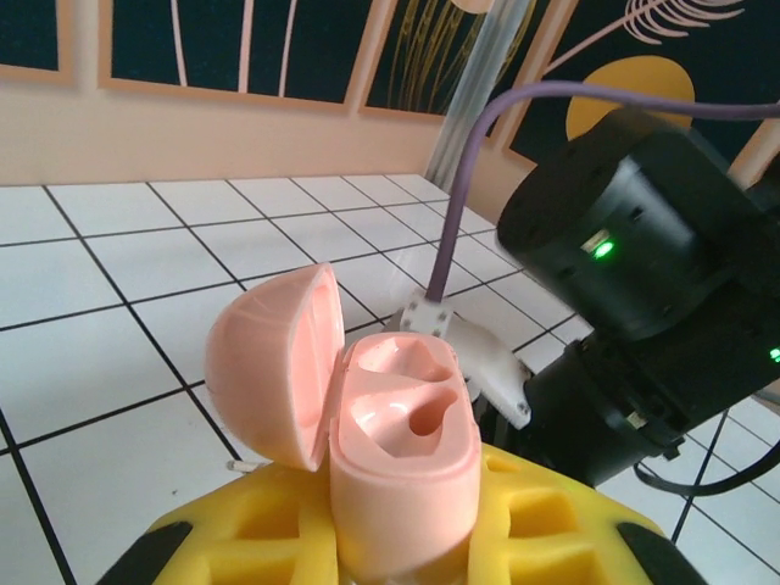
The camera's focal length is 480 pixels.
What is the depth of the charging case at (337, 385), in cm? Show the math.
Physical size ≈ 4.6 cm
Edges: (255, 287), (467, 539)
Size in the image = √((467 − 255)² + (539 − 287)²) = 329 px
Depth = focal length × physical size / size in the image = 480 × 4.6 / 329 = 6.7 cm
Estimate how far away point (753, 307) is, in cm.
17.4
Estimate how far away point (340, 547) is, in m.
0.063
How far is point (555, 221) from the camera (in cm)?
16.4
